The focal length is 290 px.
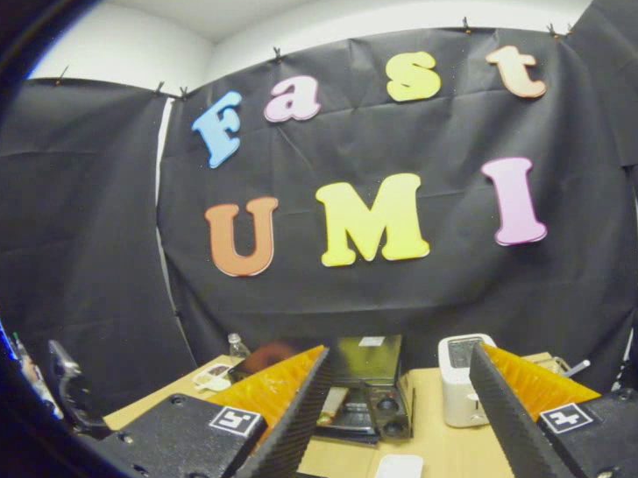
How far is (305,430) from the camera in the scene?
0.088 meters

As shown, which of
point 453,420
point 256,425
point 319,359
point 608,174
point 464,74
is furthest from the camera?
point 464,74

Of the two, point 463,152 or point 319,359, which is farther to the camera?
point 463,152

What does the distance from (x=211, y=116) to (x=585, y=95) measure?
4.831 feet

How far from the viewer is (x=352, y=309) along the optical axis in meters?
0.911

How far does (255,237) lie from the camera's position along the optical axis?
1002 millimetres

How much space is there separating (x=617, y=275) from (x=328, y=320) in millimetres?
1021

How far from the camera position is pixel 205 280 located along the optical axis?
1024mm

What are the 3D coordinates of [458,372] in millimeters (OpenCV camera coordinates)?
(238, 281, 412)

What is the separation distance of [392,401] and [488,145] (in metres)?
0.853

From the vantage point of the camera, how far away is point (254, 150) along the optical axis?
1.016 meters

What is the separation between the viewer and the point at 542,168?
25.19 inches

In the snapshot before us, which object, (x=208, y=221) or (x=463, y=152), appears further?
(x=208, y=221)

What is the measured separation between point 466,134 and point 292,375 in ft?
3.008

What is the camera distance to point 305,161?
0.963 meters

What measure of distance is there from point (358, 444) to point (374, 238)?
680 mm

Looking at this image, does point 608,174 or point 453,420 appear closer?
point 453,420

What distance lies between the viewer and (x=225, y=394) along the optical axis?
93 millimetres

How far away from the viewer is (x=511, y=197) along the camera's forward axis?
0.702 metres

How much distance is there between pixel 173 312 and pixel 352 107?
113.7 centimetres

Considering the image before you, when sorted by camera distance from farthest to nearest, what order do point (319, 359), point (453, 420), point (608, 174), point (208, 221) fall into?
point (208, 221)
point (608, 174)
point (453, 420)
point (319, 359)

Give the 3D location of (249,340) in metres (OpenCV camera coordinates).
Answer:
(-0.283, 0.428, 0.987)

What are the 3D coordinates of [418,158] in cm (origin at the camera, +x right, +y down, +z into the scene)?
(31.3, -30.3, 83.8)
